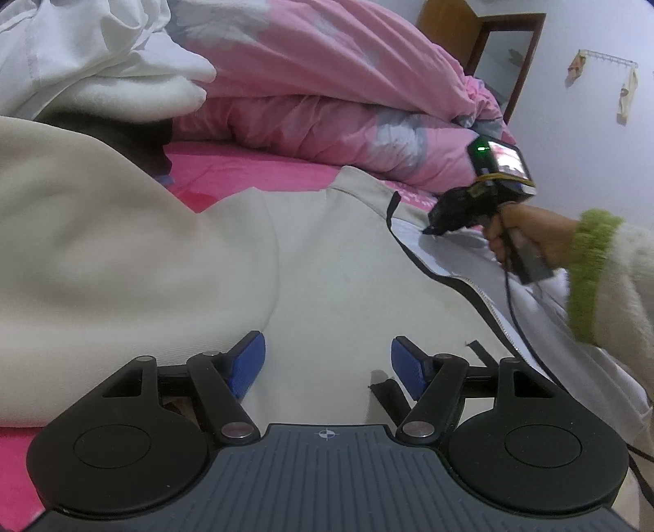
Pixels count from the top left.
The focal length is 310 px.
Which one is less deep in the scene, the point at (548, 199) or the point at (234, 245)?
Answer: the point at (234, 245)
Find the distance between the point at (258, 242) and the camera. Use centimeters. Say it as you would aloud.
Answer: twenty-three centimetres
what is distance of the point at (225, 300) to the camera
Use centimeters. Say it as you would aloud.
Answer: seventeen centimetres
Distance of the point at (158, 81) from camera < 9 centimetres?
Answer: no
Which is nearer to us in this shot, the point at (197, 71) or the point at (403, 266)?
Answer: the point at (197, 71)
